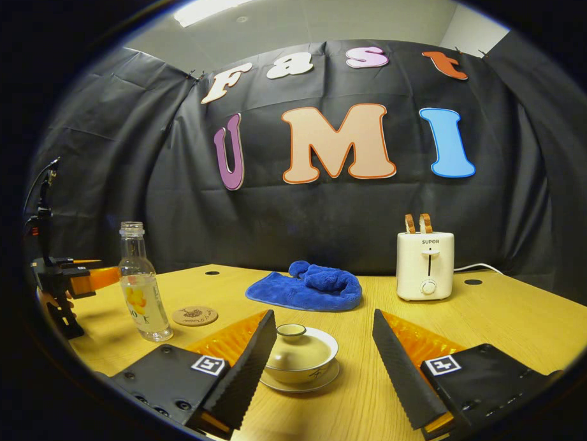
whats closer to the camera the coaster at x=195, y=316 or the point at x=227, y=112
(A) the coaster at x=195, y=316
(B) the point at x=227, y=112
(A)
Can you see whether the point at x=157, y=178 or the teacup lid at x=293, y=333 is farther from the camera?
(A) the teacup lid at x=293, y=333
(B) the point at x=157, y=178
(B)
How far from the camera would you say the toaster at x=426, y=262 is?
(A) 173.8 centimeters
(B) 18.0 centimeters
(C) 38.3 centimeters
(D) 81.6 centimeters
(C)
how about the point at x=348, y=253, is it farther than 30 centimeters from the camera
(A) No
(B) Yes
(B)
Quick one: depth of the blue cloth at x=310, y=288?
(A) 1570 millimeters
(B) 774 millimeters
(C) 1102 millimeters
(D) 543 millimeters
(D)
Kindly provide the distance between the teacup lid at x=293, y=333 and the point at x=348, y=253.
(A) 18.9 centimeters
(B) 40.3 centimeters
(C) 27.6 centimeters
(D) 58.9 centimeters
(D)
